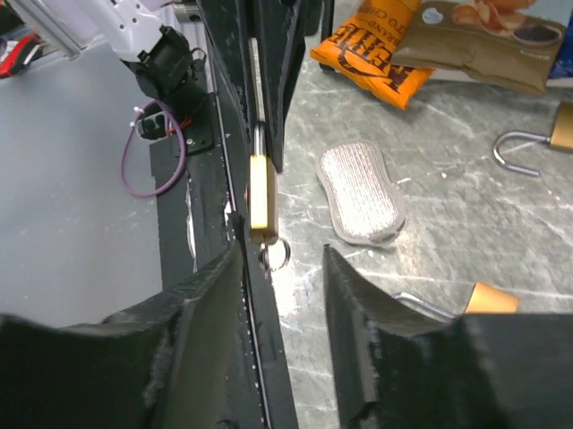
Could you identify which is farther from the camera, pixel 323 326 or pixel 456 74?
pixel 456 74

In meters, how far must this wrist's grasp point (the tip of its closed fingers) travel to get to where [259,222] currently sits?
0.019

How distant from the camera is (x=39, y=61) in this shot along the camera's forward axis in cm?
77.5

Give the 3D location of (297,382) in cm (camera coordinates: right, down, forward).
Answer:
(0.5, 20.0, 41.1)

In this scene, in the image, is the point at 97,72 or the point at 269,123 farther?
the point at 97,72

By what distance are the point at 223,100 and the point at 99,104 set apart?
26.2cm

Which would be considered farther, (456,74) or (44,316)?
(44,316)

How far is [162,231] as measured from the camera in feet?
1.734

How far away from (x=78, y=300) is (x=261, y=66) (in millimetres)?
519

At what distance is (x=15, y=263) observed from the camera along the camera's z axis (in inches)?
22.80

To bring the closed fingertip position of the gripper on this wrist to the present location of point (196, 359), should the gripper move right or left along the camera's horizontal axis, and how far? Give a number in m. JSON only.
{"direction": "left", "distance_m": 0.018}

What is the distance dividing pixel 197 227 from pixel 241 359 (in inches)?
7.73

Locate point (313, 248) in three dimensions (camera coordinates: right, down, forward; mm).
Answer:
(27, 47, 467)

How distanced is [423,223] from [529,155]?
16.2 cm

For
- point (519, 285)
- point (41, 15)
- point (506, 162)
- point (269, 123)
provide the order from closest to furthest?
point (269, 123)
point (519, 285)
point (506, 162)
point (41, 15)

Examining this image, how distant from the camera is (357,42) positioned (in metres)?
0.495

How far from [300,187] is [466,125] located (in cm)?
24.4

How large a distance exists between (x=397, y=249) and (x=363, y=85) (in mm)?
239

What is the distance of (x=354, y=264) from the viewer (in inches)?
17.60

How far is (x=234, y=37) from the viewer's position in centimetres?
14.5

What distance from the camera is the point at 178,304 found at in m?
0.087

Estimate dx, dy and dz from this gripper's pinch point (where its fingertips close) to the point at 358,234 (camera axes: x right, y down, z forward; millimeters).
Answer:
(88, 9, 296)

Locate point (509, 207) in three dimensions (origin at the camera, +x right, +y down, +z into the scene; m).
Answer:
(0.265, -0.006, 0.427)

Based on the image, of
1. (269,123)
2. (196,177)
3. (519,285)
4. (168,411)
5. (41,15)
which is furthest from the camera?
(41,15)

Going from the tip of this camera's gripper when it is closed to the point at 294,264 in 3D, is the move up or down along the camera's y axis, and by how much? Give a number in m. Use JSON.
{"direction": "down", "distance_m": 0.051}

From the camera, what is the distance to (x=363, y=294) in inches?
3.68
